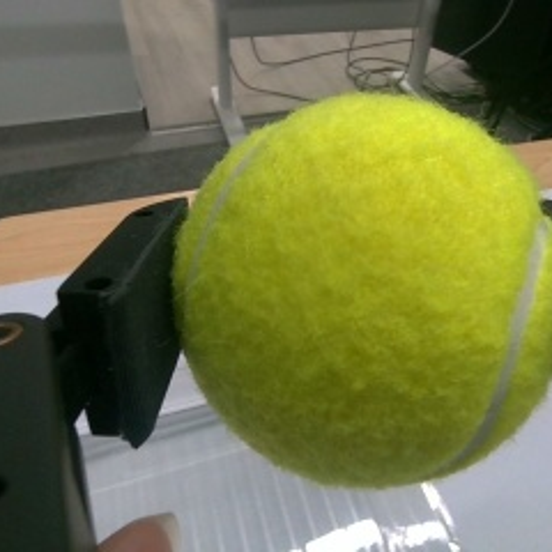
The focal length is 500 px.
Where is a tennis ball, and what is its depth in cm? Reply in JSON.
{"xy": [371, 277], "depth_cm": 7.4}
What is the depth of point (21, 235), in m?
0.381
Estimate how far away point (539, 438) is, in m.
0.268
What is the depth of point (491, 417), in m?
0.080
